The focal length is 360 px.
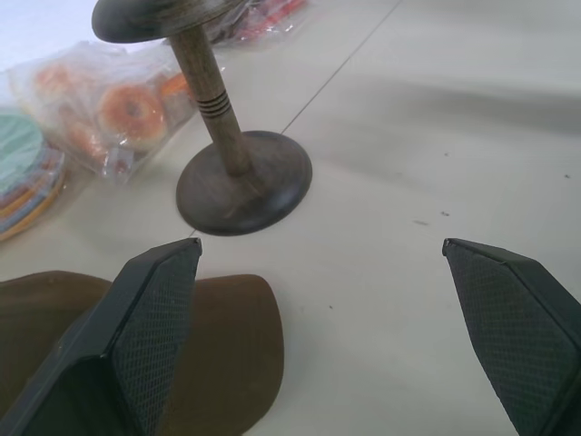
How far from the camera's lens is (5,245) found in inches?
15.23

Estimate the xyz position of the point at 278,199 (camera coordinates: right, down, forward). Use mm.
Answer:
(-12, -19, 342)

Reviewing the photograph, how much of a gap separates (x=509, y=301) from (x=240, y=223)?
0.910 feet

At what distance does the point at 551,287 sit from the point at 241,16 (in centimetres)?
61.2

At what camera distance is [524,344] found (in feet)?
0.228

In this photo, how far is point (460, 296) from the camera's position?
0.097 m

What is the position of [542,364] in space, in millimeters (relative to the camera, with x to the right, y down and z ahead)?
(46, 27, 64)

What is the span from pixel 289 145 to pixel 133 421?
0.343m

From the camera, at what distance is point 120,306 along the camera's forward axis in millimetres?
64

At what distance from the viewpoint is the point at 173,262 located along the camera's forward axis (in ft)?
0.272

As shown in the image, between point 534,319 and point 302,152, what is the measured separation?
32.5 centimetres

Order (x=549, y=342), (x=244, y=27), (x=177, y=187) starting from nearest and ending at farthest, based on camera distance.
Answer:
1. (x=549, y=342)
2. (x=177, y=187)
3. (x=244, y=27)

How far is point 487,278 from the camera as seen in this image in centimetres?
8.3

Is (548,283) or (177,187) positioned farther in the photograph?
(177,187)

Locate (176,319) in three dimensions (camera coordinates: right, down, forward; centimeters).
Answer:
(-2.7, 2.3, 8.3)

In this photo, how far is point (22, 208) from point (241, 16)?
1.370 ft

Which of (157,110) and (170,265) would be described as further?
(157,110)

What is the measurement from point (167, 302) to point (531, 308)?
0.074m

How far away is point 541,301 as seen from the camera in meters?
0.066

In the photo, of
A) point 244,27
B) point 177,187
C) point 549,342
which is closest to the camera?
point 549,342

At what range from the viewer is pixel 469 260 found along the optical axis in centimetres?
9.1

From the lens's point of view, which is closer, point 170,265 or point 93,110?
point 170,265

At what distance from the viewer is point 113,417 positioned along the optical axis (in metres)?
0.059
